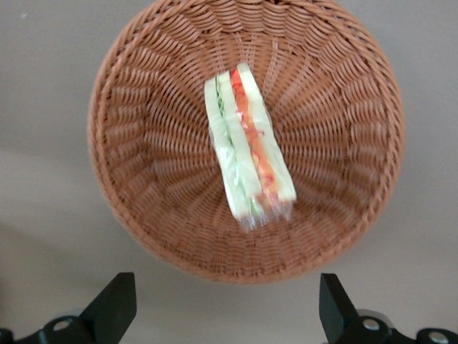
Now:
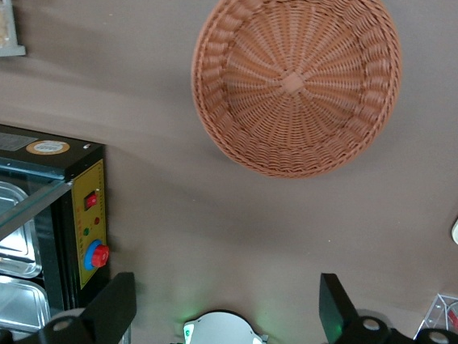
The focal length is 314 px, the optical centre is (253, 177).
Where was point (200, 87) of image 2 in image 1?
[102, 152]
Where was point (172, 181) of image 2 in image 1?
[81, 271]
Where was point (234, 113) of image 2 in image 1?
[163, 186]
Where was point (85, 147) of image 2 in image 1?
out of view
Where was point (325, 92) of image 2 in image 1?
[293, 162]
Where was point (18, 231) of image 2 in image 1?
out of view
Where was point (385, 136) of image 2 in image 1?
[378, 222]
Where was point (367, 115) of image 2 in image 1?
[354, 197]
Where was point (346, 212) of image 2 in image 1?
hidden
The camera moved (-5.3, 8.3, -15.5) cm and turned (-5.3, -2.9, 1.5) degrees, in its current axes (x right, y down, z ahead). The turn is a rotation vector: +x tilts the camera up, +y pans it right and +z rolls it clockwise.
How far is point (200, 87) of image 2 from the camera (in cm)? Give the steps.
Match in image 1: (102, 152)
Lens distortion: small
Without the rotation = (102, 152) rotated by (5.3, 2.9, -1.5) degrees = (119, 127)
Parallax in x = 119 - 200 = -81 px
Pixels from centre = 119 - 253 = -134 px
Depth = (focal length · move right - pixels from centre · move ahead) / parallax = (314 · (-5.3) - (-134) · (-15.5)) / (-81) = (-1664.2 - 2077) / (-81) = -3741.2 / (-81) = 46.2 cm
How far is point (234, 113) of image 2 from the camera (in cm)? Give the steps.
Match in image 1: (163, 186)
Lens distortion: small
Without the rotation = (163, 186) rotated by (5.3, 2.9, -1.5) degrees = (180, 159)
Parallax in x = 180 - 234 = -54 px
Pixels from centre = 180 - 253 = -73 px
Depth = (focal length · move right - pixels from centre · move ahead) / parallax = (314 · (-5.3) - (-73) · (-15.5)) / (-54) = (-1664.2 - 1131.5) / (-54) = -2795.7 / (-54) = 51.8 cm
